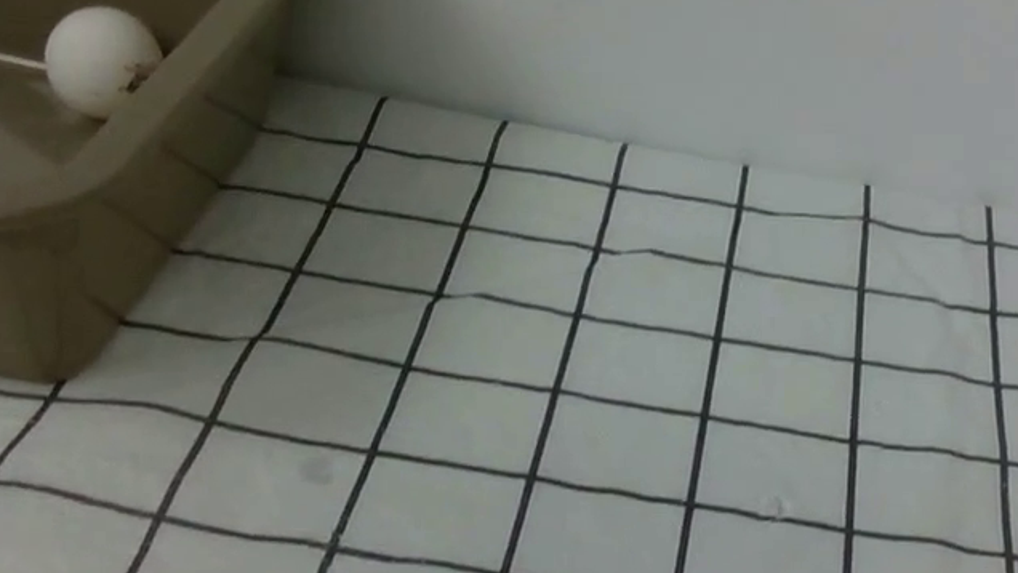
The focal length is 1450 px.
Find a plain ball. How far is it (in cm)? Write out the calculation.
Pixel: (104, 53)
Opposite edges: (57, 95), (136, 17)
Size in pixels = sqrt((136 - 57)**2 + (95 - 17)**2) = 111 px
Physical size ~ 4.1 cm
Depth = focal length * physical size / size in pixels = 1450 * 4.1 / 111 = 53.6 cm
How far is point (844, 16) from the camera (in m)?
0.533
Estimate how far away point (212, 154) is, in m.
0.498
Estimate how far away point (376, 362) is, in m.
0.468
